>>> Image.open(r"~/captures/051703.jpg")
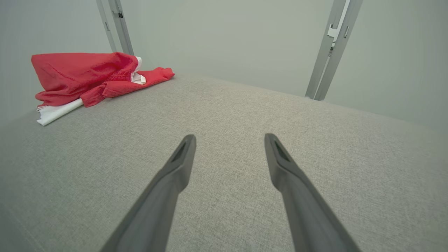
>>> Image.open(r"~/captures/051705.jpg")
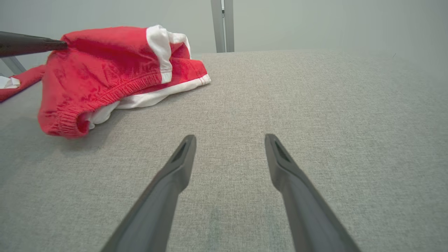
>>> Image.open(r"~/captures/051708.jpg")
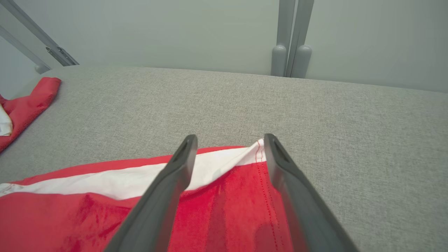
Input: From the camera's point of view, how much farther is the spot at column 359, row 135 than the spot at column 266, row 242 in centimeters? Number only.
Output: 5.2
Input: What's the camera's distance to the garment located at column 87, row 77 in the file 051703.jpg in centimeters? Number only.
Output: 36.4
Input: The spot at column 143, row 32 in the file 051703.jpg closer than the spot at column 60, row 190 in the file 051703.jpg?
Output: no
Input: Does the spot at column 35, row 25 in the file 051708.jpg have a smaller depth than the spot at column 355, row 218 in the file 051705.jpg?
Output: no
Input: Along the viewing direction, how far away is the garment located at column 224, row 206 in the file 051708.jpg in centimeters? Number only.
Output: 15.5
